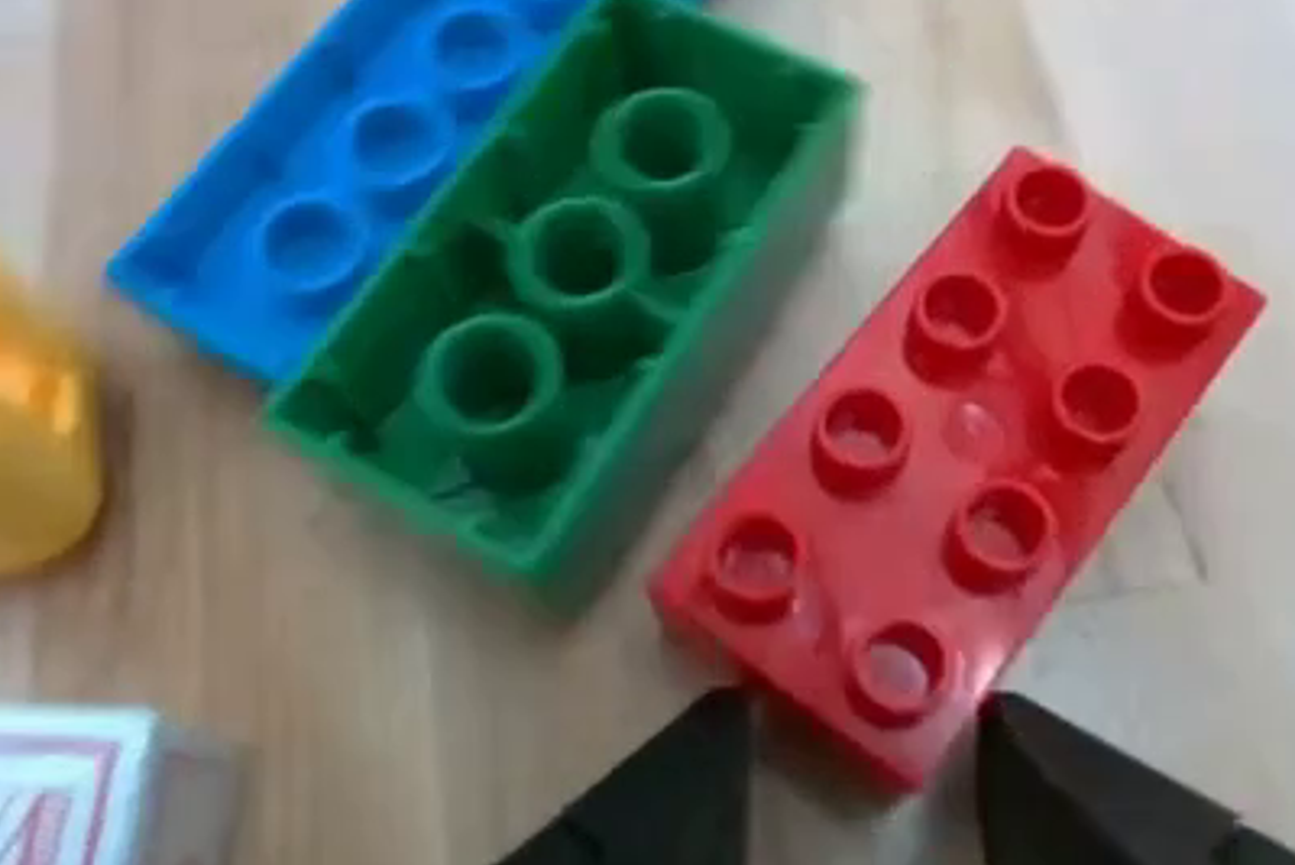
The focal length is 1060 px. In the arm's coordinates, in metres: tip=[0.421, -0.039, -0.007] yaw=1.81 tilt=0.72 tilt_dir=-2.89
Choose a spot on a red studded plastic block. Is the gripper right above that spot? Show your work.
Red studded plastic block: pixel (878, 558)
Going straight down, the gripper lands at: (869, 730)
Gap right in the picture ≈ -0.001 m
Gap up in the picture ≈ 0.014 m
Picture right, in the arm's axes = (cos(yaw), sin(yaw)) = (cos(1.81), sin(1.81)) = (-0.237, 0.972)
Picture up, in the arm's axes = (-sin(yaw), cos(yaw)) = (-0.972, -0.237)
Move = gap right × picture right + gap up × picture up = -0.001 × (-0.237, 0.972) + 0.014 × (-0.972, -0.237) = (-0.013, -0.004) m
New position = tip + move = (0.421, -0.039) + (-0.013, -0.004) = (0.408, -0.043) m
Distance to move = √((-0.013)² + (-0.004)²) = 0.014 m
Lined up (within 0.02 m)? 0.014 < 0.02, so yes
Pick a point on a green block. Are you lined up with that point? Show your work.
Green block: pixel (513, 383)
Going straight down, the gripper lands at: (869, 730)
Gap right in the picture ≈ -0.037 m
Gap up in the picture ≈ 0.033 m
Picture right, in the arm's axes = (cos(yaw), sin(yaw)) = (cos(1.81), sin(1.81)) = (-0.237, 0.972)
Picture up, in the arm's axes = (-sin(yaw), cos(yaw)) = (-0.972, -0.237)
Move = gap right × picture right + gap up × picture up = -0.037 × (-0.237, 0.972) + 0.033 × (-0.972, -0.237) = (-0.023, -0.044) m
New position = tip + move = (0.421, -0.039) + (-0.023, -0.044) = (0.398, -0.083) m
Distance to move = √((-0.023)² + (-0.044)²) = 0.050 m
Lined up (within 0.02 m)? 0.050 ≥ 0.02, so no
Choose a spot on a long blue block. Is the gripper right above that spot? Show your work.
Long blue block: pixel (244, 260)
Going straight down, the gripper lands at: (869, 730)
Gap right in the picture ≈ -0.069 m
Gap up in the picture ≈ 0.050 m
Picture right, in the arm's axes = (cos(yaw), sin(yaw)) = (cos(1.81), sin(1.81)) = (-0.237, 0.972)
Picture up, in the arm's axes = (-sin(yaw), cos(yaw)) = (-0.972, -0.237)
Move = gap right × picture right + gap up × picture up = -0.069 × (-0.237, 0.972) + 0.050 × (-0.972, -0.237) = (-0.032, -0.079) m
New position = tip + move = (0.421, -0.039) + (-0.032, -0.079) = (0.389, -0.118) m
Distance to move = √((-0.032)² + (-0.079)²) = 0.085 m
Lined up (within 0.02 m)? 0.085 ≥ 0.02, so no
